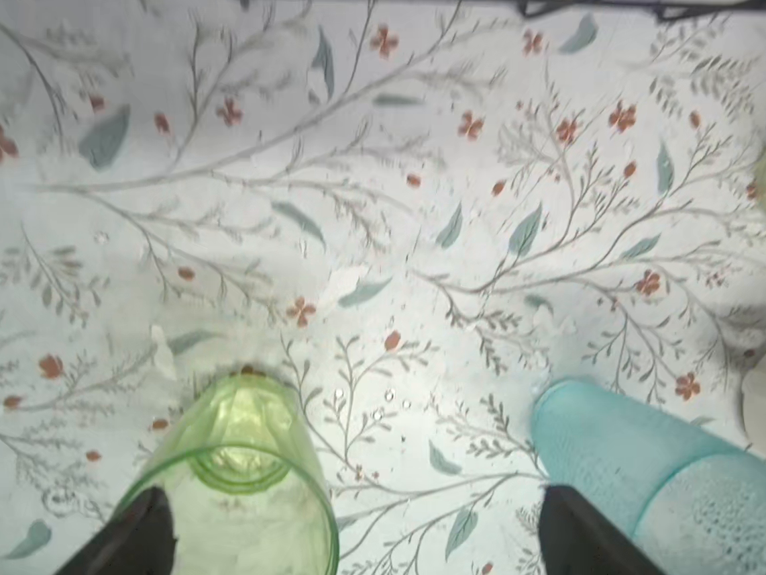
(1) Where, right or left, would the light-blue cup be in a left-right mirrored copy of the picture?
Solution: left
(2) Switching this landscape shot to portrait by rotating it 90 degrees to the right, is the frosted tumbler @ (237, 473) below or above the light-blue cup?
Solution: above
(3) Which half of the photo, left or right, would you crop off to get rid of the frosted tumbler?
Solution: left
